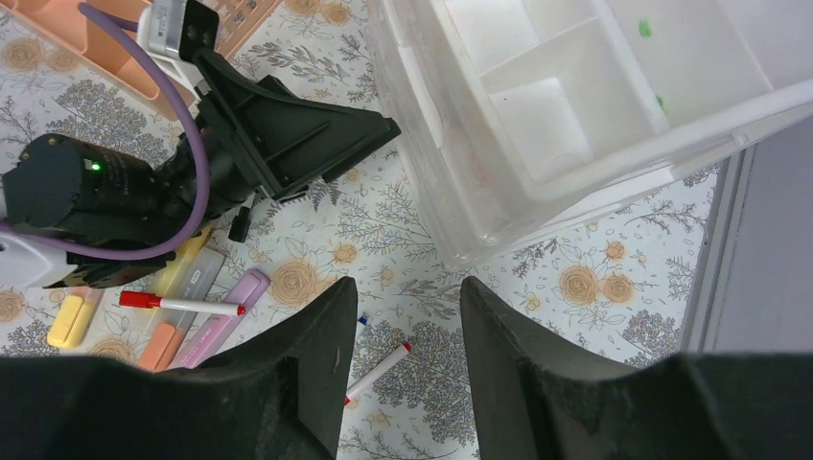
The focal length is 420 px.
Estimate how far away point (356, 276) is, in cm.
39.8
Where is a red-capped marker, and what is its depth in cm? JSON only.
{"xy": [130, 299], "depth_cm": 35.0}
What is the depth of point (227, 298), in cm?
36.9
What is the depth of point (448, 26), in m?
0.21
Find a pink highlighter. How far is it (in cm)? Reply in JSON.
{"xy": [201, 347], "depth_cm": 36.0}
